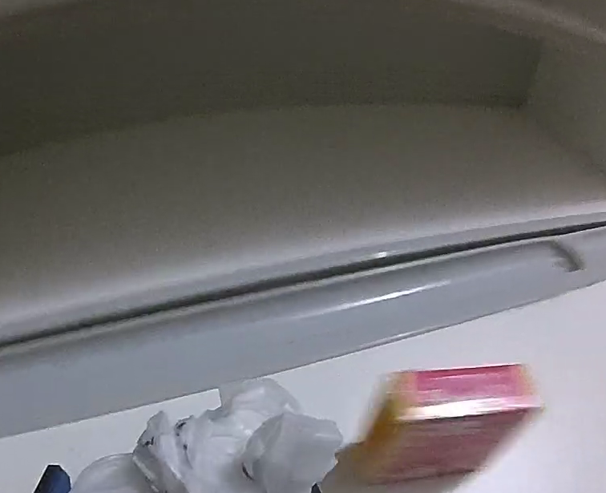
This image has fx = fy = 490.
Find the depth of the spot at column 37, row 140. 28 cm
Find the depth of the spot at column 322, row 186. 27 cm
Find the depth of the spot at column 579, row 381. 20 cm
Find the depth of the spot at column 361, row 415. 17 cm
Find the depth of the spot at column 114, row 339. 18 cm
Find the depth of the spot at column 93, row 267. 20 cm
